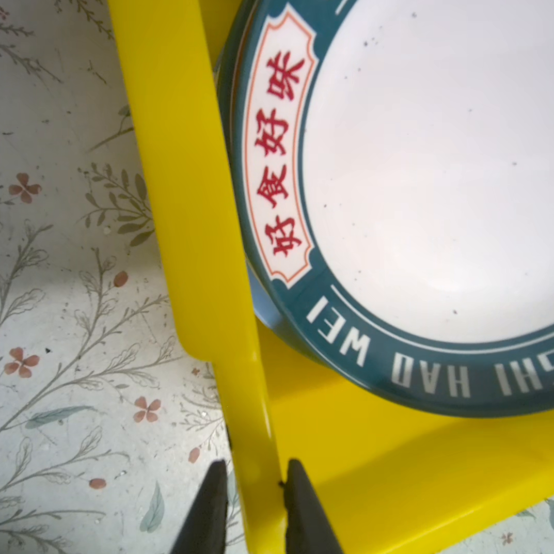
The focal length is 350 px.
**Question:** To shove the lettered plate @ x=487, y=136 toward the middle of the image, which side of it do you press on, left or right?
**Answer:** right

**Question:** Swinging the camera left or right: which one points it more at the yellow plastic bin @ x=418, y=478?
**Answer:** right

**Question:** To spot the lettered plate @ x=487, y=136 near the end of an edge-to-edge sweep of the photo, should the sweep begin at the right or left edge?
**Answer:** left

